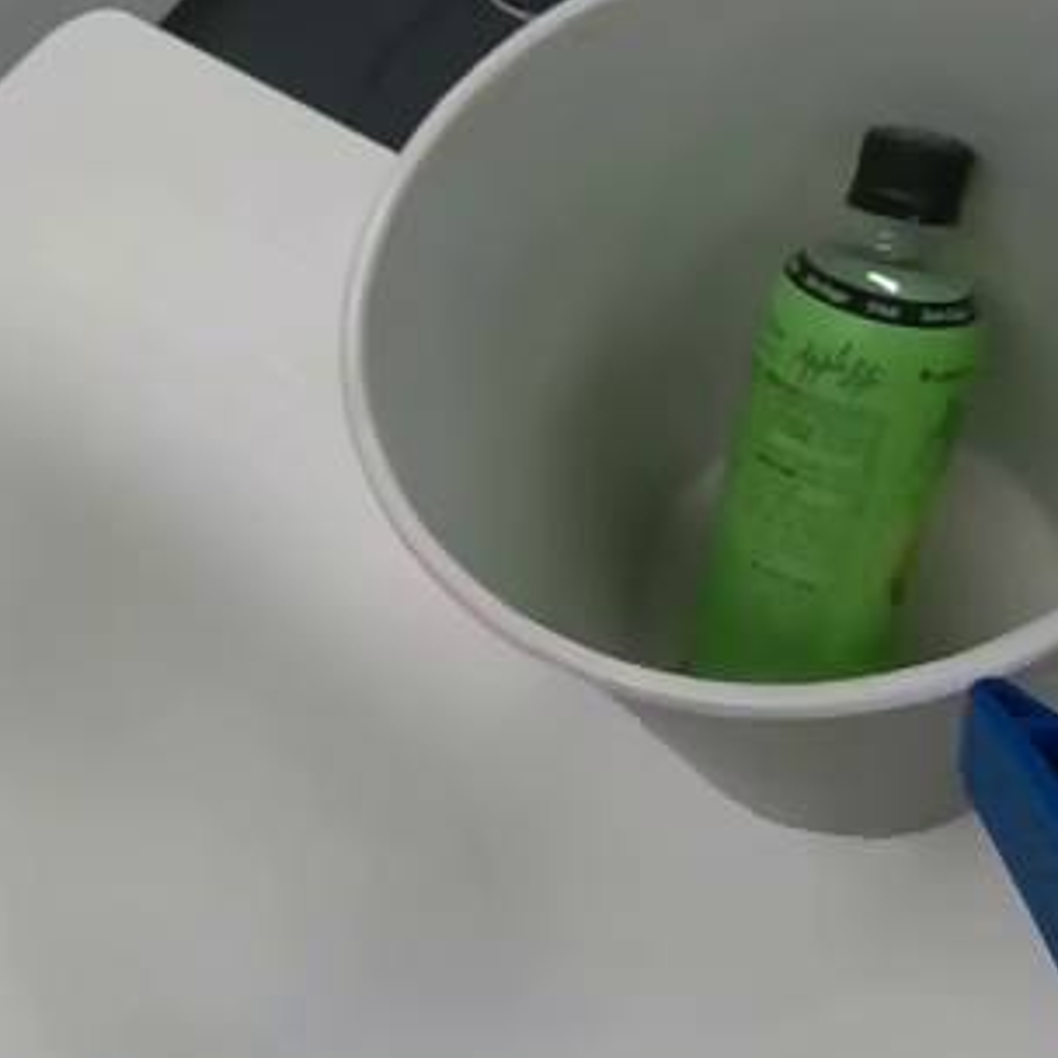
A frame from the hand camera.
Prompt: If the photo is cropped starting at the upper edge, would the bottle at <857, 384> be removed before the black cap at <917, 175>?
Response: no

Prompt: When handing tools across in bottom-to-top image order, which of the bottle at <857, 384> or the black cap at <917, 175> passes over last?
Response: the black cap

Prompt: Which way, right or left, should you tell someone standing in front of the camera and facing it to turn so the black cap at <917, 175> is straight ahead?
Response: left

